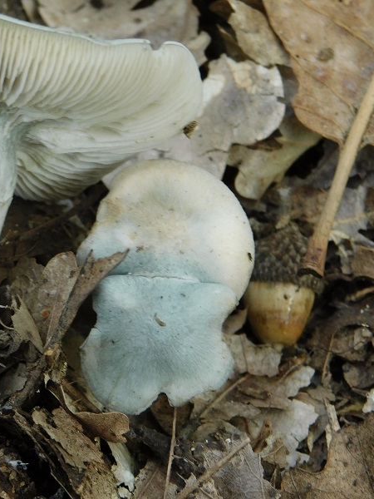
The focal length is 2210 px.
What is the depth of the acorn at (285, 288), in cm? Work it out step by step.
Edge pixels: (295, 222), (267, 343)
True size ≈ 2.6 cm
Size in the image = sqrt((295 - 267)^2 + (343 - 222)^2) = 124 px
Distance = focal length * true size / size in the image = 2210 * 2.6 / 124 = 46.3 cm
